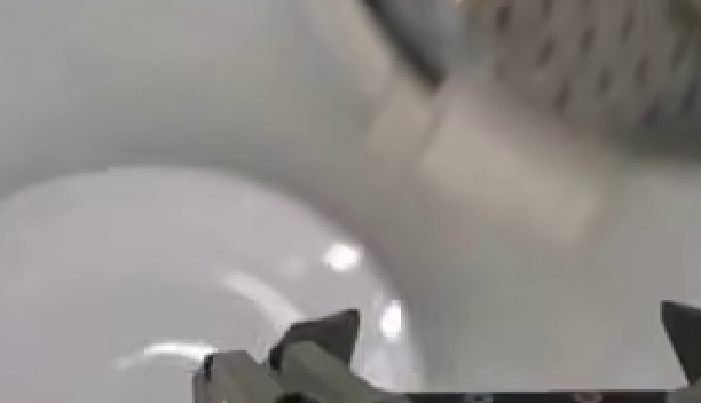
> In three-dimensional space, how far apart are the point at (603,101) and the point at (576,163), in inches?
about 3.2 in
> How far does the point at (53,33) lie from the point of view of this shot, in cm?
about 43.1 cm
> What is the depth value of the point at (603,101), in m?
about 0.357 m
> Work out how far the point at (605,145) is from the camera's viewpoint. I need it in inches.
about 11.4 in
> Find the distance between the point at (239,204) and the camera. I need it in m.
about 0.437 m
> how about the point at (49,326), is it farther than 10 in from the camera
yes
